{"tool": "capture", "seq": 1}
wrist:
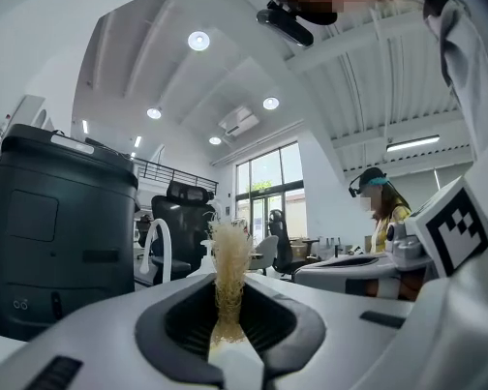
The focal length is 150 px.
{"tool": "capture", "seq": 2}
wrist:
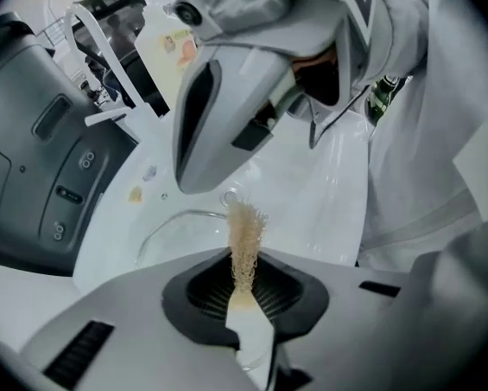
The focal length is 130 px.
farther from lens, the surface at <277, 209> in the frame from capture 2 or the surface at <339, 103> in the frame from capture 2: The surface at <277, 209> in the frame from capture 2.
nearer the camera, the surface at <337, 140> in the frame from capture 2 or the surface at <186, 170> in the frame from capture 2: The surface at <186, 170> in the frame from capture 2.
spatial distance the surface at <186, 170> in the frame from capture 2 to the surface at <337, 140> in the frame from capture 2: 0.3 m.
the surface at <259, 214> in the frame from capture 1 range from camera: 5.9 m.
